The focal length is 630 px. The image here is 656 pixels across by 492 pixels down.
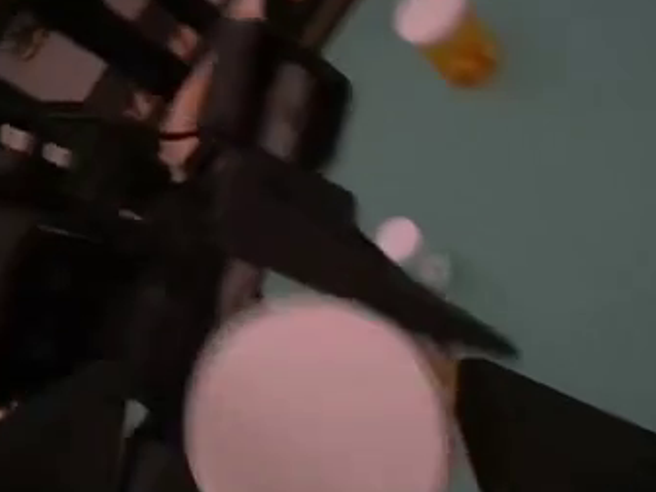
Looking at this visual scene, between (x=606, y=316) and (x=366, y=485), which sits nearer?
(x=366, y=485)

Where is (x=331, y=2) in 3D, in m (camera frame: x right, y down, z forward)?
(0.001, -0.213, 0.571)

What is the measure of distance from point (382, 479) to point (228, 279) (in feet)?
0.319

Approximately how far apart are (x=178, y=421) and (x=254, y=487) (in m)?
0.077

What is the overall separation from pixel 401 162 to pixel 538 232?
0.118 metres

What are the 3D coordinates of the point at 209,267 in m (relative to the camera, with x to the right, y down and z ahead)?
(-0.035, 0.006, 0.183)

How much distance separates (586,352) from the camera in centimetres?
35.9

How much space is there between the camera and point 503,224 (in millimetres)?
415

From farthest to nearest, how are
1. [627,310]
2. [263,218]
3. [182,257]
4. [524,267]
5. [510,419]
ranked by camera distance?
[524,267]
[627,310]
[182,257]
[263,218]
[510,419]

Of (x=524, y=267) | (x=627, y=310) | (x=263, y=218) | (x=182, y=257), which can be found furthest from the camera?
(x=524, y=267)

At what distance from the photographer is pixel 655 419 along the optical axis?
1.083 feet

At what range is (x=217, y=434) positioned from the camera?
0.342ft

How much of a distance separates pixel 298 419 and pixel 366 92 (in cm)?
44.6

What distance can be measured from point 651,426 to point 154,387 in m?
0.263

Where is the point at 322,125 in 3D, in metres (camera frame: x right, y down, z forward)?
(-0.003, -0.040, 0.212)

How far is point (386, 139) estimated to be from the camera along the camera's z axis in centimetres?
49.4

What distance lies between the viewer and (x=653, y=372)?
1.111ft

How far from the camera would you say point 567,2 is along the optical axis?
1.467 feet

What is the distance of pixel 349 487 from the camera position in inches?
3.97

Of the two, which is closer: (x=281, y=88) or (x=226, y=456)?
(x=226, y=456)

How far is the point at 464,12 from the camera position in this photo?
1.370 ft
